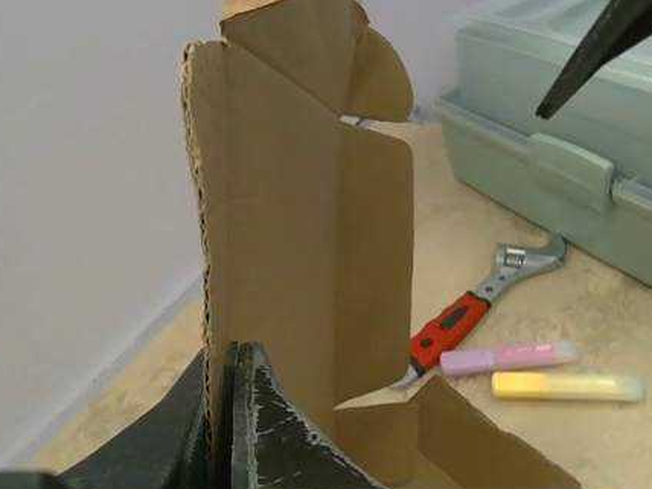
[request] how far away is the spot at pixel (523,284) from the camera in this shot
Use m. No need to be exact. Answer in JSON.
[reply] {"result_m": 0.69}
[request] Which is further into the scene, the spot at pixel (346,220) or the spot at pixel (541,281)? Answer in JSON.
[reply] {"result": "spot at pixel (541,281)"}
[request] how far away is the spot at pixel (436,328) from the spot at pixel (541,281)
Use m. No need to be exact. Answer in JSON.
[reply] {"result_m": 0.13}
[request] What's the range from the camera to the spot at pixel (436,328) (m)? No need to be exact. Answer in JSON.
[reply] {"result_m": 0.65}
